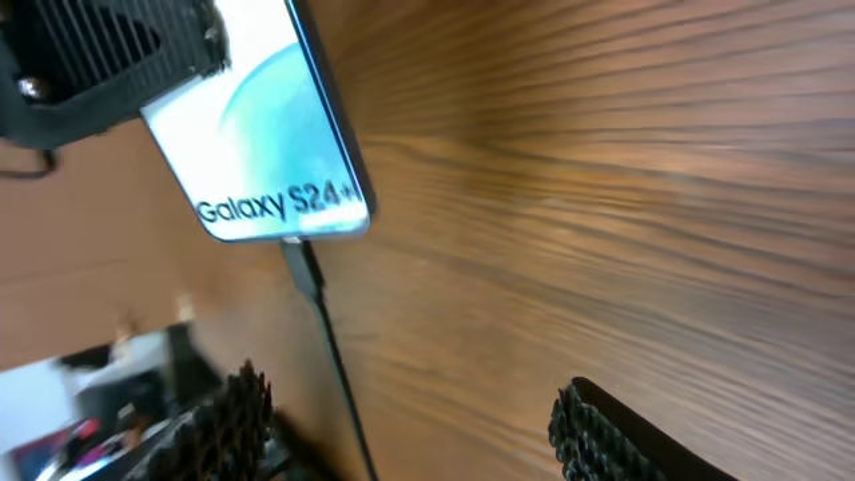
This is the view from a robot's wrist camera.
Q: Would the phone remain out ahead of the end effector after it moves 8.7 centimetres forward? Return a boolean.
A: False
Q: In the wrist camera image, does the gripper need to move up or down to point straight at the phone? Tell me briefly.
A: Needs to go up.
Q: Is the phone on the gripper's right or left side? Tell me briefly.
A: Left, I think.
